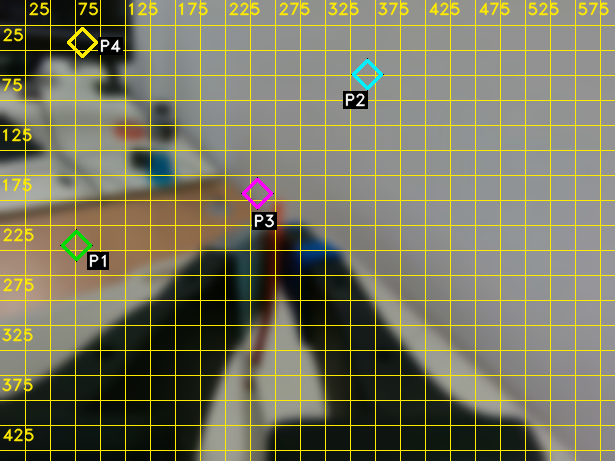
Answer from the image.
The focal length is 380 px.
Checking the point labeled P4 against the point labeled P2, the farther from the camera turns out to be the point labeled P4.
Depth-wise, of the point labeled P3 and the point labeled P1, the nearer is the point labeled P1.
